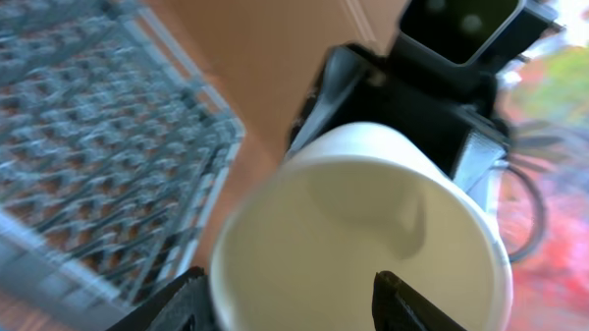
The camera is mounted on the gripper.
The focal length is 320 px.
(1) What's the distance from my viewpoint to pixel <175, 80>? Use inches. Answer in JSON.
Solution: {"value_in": 28}
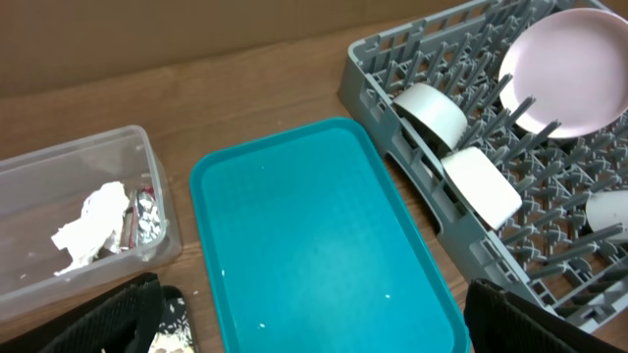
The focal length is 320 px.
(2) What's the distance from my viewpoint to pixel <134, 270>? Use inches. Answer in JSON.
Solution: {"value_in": 17}
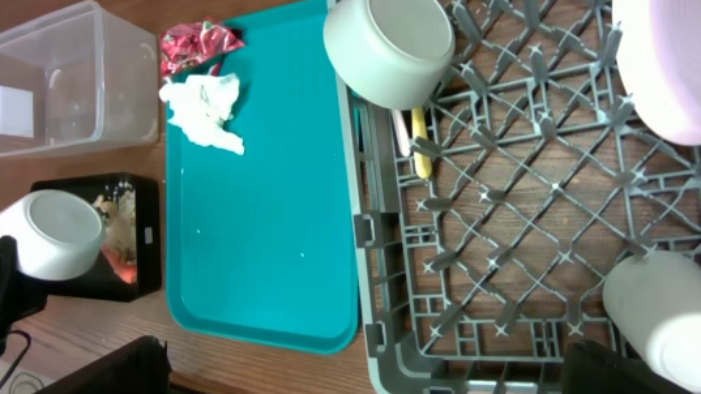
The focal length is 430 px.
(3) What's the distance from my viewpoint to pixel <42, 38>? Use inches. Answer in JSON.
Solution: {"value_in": 26}
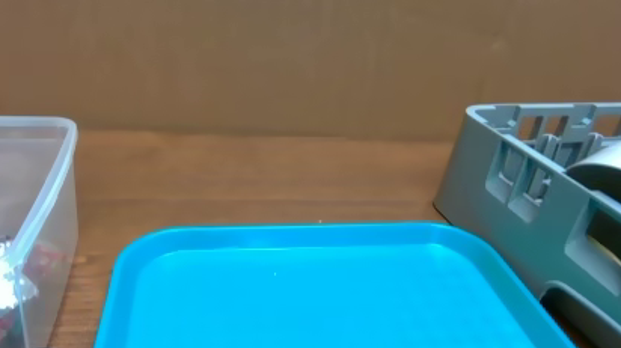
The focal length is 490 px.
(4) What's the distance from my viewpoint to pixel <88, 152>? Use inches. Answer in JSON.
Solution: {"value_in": 21}
